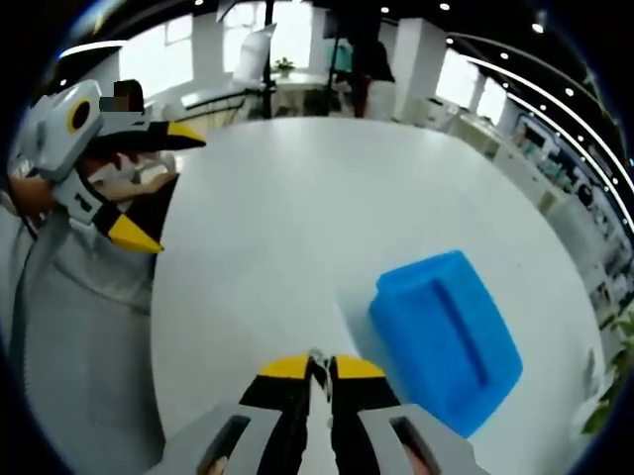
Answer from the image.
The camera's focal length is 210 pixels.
Point (244, 90) sits nineteen inches from the camera.
Point (332, 324) sits eight inches from the camera.
Point (315, 400) sits six inches from the camera.
Point (472, 111) sits one hundred twenty-five inches from the camera.
Point (140, 274) sits eight inches from the camera.
Point (357, 257) sits ten inches from the camera.
The Euclidean distance from point (140, 274) to point (357, 257) measures eleven inches.
